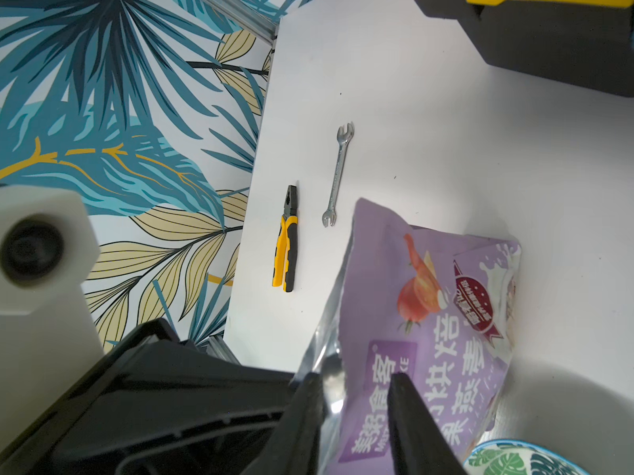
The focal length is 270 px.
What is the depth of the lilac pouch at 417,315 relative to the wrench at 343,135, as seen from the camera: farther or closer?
closer
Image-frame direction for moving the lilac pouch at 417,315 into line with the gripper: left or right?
left
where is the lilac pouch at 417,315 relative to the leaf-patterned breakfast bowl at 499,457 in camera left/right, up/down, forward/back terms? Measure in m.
left by 0.090 m, up by 0.136 m, back by 0.096 m
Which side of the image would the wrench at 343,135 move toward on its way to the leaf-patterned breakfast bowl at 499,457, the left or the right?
right
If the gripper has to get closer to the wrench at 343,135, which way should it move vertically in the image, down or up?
up
